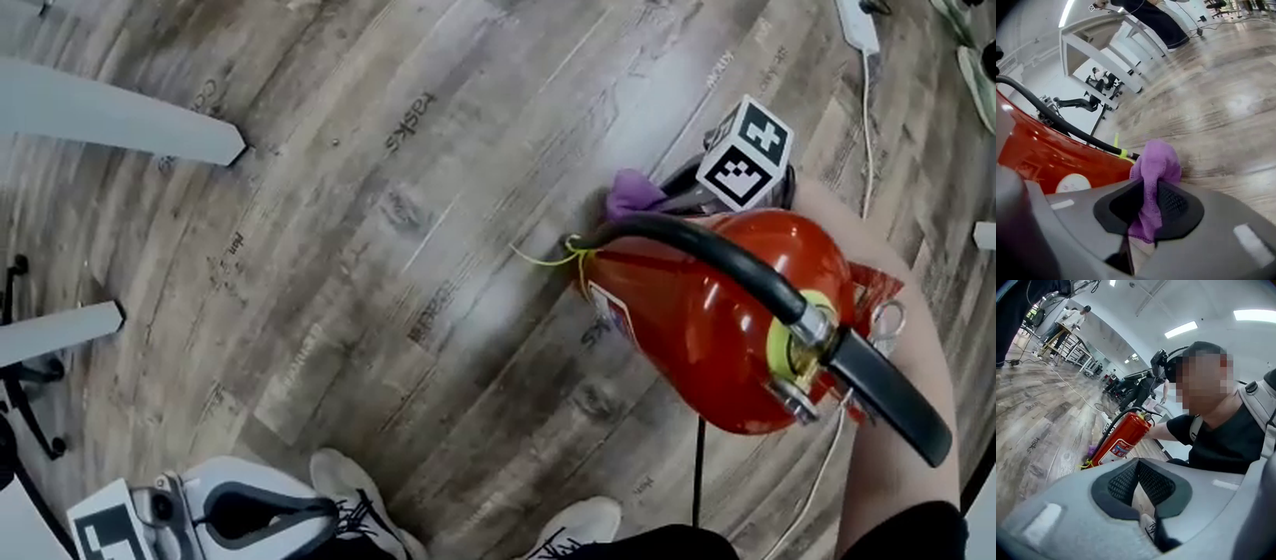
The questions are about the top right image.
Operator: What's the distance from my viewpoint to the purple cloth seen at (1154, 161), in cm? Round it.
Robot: Its depth is about 10 centimetres.
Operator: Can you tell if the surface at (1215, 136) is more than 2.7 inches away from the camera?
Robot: yes
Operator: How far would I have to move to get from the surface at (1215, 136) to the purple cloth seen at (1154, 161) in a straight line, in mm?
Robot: Roughly 120 millimetres in a straight line.
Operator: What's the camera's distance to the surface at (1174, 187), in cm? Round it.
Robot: Estimated at 7 centimetres.
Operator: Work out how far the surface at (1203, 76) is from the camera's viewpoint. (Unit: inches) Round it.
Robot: Close to 7 inches.
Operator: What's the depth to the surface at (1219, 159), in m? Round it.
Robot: Roughly 0.09 metres.
